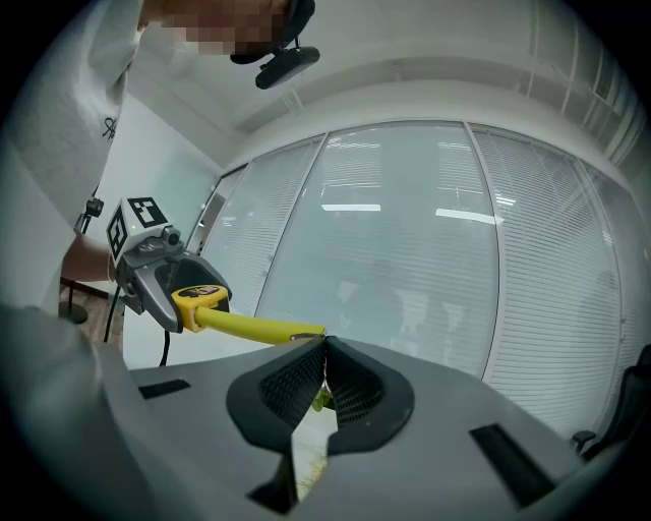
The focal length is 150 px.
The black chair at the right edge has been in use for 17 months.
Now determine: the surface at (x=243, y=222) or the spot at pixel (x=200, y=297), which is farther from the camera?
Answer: The surface at (x=243, y=222).
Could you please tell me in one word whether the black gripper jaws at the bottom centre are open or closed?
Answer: Closed
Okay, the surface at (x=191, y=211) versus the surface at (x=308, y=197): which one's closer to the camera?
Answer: The surface at (x=308, y=197).
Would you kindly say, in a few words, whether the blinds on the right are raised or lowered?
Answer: They are lowered
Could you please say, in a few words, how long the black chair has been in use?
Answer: 17 months
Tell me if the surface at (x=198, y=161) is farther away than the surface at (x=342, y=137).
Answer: Yep.
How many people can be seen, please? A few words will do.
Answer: One person
